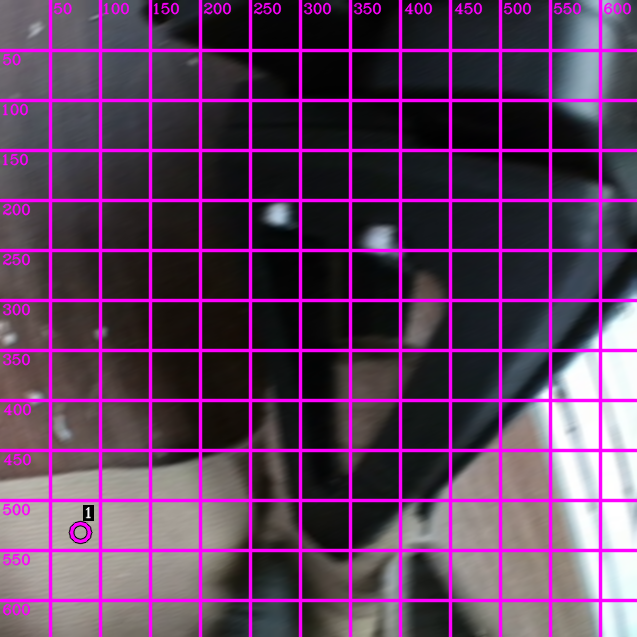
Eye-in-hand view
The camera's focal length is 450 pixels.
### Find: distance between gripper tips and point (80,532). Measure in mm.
61 millimeters.

